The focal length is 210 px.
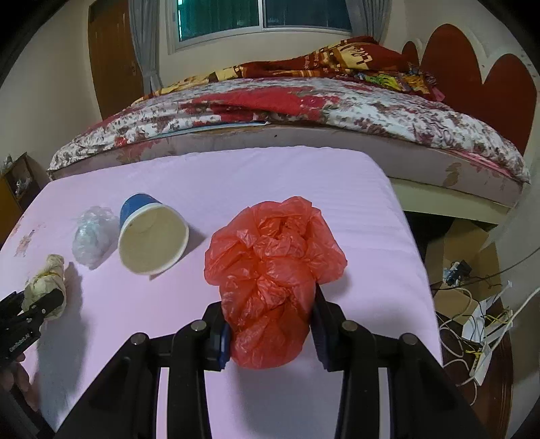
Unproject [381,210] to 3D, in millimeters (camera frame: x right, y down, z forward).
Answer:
(135, -28, 228)

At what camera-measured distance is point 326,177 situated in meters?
0.281

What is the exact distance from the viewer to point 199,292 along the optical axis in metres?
0.172

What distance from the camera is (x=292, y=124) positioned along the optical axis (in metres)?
0.369

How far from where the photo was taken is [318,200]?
247mm

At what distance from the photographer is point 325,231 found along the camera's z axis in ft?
0.386

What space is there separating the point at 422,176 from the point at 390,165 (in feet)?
0.327

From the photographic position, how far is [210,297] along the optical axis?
16.8 cm

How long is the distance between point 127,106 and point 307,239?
8.262ft

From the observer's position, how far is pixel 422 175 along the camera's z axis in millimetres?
387

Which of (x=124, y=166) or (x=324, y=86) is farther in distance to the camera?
(x=324, y=86)

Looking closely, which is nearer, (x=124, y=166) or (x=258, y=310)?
(x=258, y=310)

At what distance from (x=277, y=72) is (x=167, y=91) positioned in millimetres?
665

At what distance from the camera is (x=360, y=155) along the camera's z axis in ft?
1.076

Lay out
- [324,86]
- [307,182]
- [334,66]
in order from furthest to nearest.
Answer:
[334,66] > [324,86] > [307,182]

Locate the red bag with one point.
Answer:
(270, 266)

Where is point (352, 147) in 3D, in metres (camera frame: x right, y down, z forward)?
(0.163, -0.173, 0.373)

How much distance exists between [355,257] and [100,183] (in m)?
0.534
